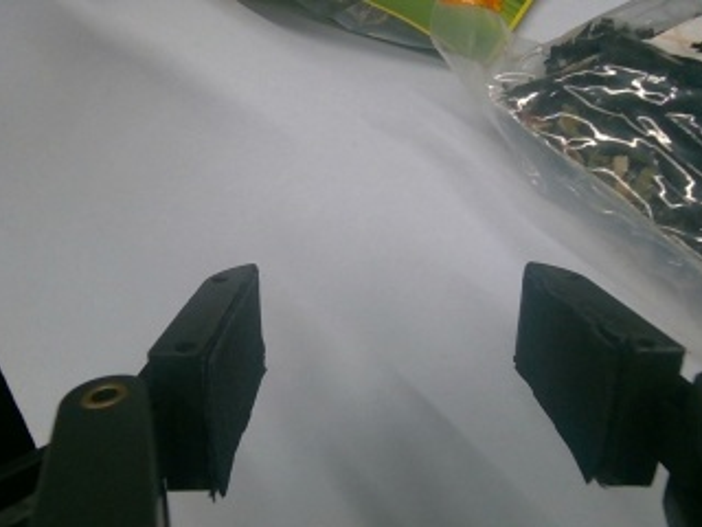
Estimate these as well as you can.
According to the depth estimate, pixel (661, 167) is 15.1 centimeters from the camera.
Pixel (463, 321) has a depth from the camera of 14.8 centimeters.
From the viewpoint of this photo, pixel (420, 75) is 21.8 centimeters away.
